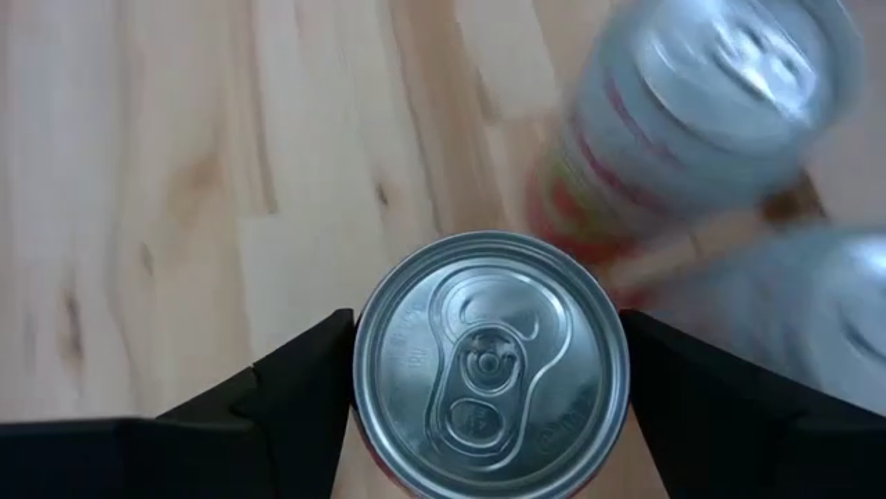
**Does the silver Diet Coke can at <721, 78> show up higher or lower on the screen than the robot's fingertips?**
Higher.

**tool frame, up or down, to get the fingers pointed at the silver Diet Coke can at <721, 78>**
up

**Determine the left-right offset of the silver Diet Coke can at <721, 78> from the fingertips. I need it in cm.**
5.5 right

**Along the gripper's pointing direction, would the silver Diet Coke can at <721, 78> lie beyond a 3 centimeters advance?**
No.

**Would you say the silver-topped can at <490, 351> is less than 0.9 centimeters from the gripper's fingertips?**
No.

